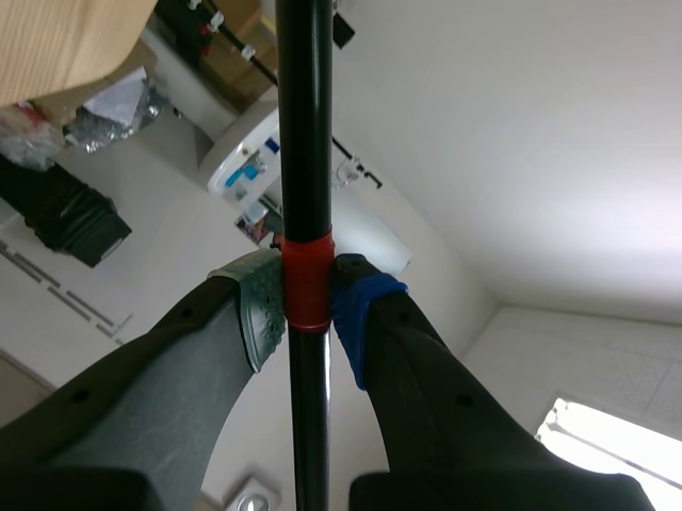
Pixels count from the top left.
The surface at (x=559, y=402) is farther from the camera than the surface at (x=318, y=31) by 1.77 m.
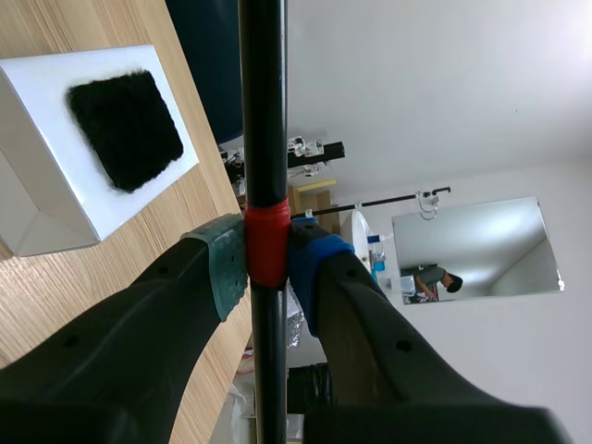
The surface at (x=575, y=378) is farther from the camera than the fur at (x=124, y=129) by 1.70 m.
